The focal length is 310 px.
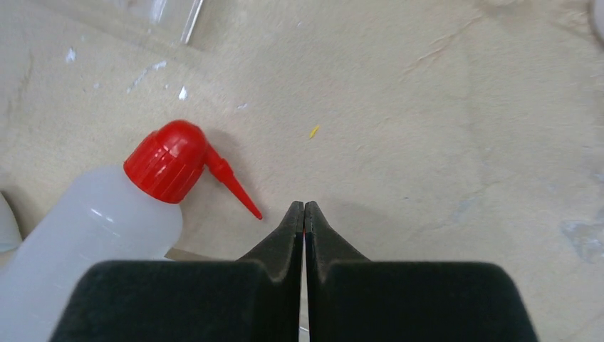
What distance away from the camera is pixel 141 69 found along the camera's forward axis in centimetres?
18.5

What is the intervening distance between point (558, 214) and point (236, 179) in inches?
7.97

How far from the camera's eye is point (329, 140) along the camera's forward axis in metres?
0.189

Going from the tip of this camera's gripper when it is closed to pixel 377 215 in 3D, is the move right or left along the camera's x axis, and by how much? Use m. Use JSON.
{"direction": "right", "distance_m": 0.045}

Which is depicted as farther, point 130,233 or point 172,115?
point 172,115

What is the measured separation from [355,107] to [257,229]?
0.097 m

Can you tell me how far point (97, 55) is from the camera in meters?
0.184

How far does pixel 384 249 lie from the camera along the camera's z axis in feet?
0.645

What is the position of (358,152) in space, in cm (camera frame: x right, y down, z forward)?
(3.1, -1.4, 19.0)

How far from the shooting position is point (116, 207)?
0.473 feet

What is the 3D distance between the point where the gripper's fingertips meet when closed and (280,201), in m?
0.047

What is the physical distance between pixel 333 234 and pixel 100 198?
4.51 inches

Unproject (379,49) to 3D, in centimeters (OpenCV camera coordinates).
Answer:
(4.3, -7.5, 18.4)

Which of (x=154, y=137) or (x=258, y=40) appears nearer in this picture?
(x=154, y=137)

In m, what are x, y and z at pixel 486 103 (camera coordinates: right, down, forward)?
(0.110, -0.044, 0.187)

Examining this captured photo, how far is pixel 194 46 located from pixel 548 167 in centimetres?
23.1

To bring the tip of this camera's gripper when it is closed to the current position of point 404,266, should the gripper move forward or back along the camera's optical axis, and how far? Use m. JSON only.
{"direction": "back", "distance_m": 0.115}

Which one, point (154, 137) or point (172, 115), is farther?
point (172, 115)

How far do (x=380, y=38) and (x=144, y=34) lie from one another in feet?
0.464

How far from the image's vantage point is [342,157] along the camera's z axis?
19.1 centimetres

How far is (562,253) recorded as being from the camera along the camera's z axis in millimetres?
197

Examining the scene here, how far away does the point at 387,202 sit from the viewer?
19.3cm

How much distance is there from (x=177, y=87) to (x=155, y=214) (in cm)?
8.0

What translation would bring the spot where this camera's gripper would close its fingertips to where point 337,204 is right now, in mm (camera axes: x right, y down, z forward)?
(20, 2, 44)

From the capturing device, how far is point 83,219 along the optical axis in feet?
0.467
